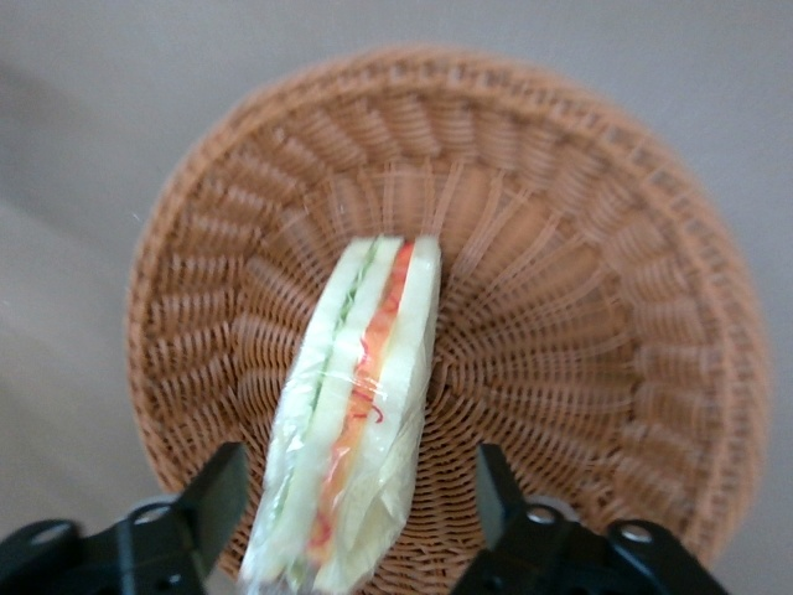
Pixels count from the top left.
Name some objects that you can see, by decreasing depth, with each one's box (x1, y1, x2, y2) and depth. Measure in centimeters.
1. brown wicker basket: [128, 48, 769, 594]; 23.1 cm
2. wrapped sandwich: [239, 237, 440, 595]; 17.0 cm

